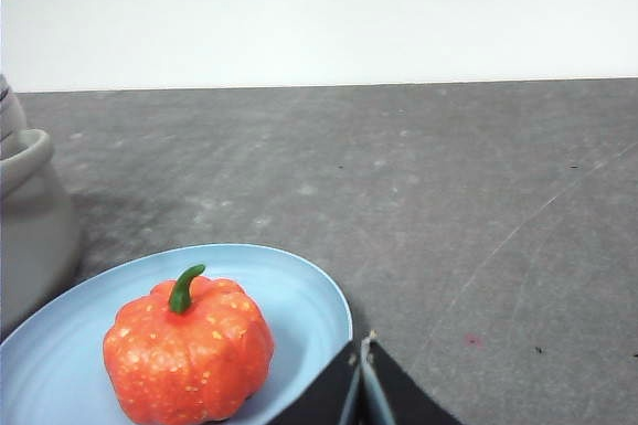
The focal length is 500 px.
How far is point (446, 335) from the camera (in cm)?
29.9
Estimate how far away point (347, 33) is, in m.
0.700
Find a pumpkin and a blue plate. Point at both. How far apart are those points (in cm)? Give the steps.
Pumpkin: at (188, 347), depth ≈ 22.7 cm
Blue plate: at (64, 417), depth ≈ 26.3 cm
Offset in the image plane ≈ 8.9 cm
Depth offset = 26.3 - 22.7 = 3.6 cm
Distance = √(offset in the image plane² + depth offset²) = √(8.9² + 3.6²) = 9.6 cm
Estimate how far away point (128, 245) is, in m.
0.405
